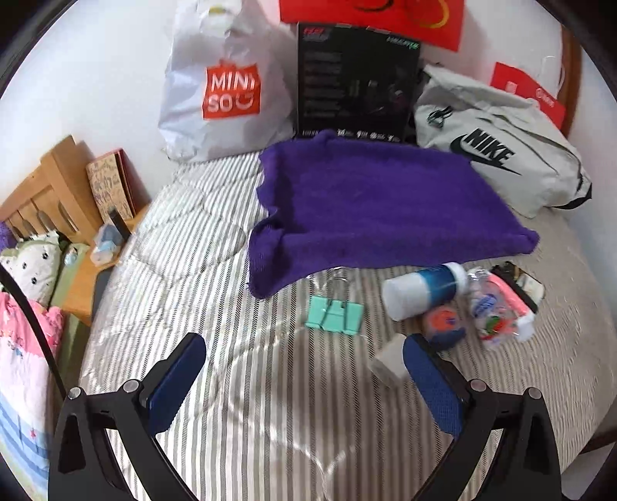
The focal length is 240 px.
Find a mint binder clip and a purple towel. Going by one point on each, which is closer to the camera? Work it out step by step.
Mint binder clip: pixel (334, 311), depth ≈ 18.5 cm
Purple towel: pixel (378, 208), depth ≈ 27.1 cm
Comparison: 18.5 < 27.1
Closer to the camera: mint binder clip
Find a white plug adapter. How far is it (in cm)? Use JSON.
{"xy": [388, 362], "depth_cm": 14.5}
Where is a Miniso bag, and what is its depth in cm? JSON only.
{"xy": [228, 89], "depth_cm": 25.0}
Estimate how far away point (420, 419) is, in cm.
13.6
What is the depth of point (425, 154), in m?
0.33
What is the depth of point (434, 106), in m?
0.33
